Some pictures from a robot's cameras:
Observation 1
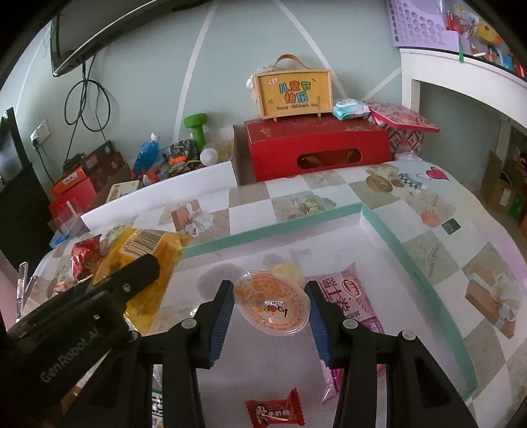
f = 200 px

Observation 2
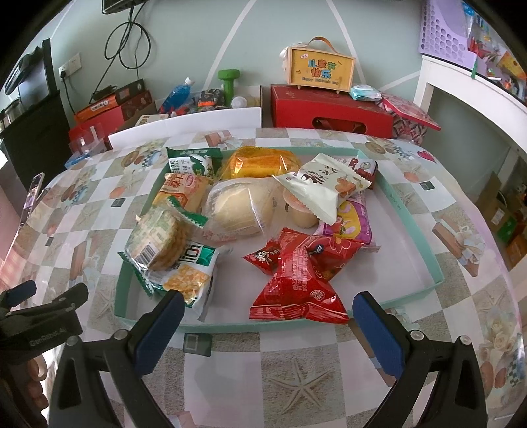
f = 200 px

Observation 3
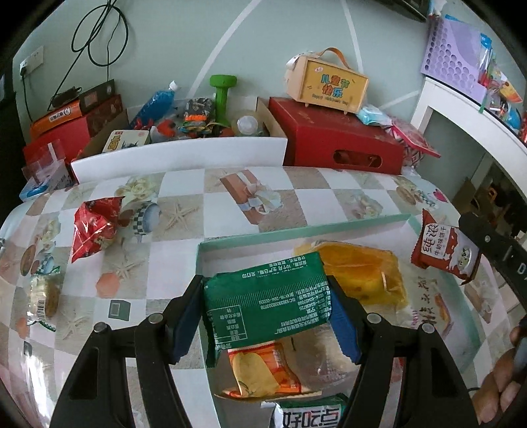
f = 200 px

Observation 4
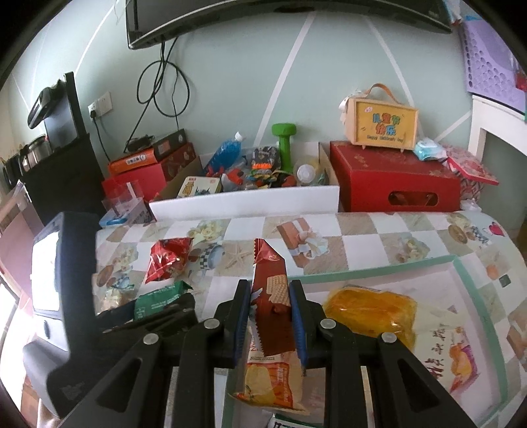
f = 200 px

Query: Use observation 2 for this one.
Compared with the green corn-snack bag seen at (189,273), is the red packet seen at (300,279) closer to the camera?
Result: Yep.
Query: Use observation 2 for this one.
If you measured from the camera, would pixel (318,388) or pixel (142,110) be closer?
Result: It's pixel (318,388).
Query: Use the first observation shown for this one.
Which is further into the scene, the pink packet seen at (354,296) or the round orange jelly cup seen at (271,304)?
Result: The pink packet is farther.
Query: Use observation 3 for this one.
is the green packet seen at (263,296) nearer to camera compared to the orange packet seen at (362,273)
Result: Yep.
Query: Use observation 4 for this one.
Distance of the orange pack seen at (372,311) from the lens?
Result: About 0.149 m from the camera.
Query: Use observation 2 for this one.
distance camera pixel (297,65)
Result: 0.445 m or so.
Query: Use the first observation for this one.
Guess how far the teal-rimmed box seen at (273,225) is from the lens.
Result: Around 0.216 m.
